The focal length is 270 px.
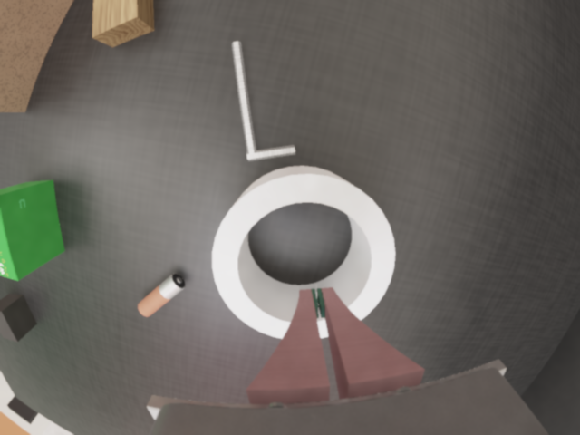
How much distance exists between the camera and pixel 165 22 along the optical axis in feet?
0.486

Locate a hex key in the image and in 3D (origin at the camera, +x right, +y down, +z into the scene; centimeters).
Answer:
(246,113), at (-2.8, -6.7, 16.5)

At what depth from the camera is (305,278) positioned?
0.669ft

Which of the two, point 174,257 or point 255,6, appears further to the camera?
point 174,257

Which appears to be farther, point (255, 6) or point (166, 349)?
point (166, 349)

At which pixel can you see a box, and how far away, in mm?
(28, 228), 146 mm

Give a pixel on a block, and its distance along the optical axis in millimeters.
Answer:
[15,317], 188 millimeters

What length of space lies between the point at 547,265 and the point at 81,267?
1.631ft

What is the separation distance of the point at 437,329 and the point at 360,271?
0.138 metres

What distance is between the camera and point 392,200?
0.189 metres

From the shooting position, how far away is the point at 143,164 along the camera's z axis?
6.96 inches

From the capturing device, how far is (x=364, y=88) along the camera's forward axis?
167mm

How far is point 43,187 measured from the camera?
0.162m

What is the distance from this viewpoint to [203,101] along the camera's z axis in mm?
167

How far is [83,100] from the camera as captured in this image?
0.160m

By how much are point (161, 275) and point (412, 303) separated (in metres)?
0.214

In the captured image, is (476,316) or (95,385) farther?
(95,385)

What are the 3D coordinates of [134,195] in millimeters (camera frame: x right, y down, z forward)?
(-118, -17, 183)

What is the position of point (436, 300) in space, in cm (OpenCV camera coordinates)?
(13.3, 7.5, 21.5)

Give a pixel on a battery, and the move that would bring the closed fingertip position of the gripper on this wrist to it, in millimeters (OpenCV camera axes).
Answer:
(161, 294), offset (-113, 21, 54)

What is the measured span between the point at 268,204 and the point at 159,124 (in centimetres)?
10.5
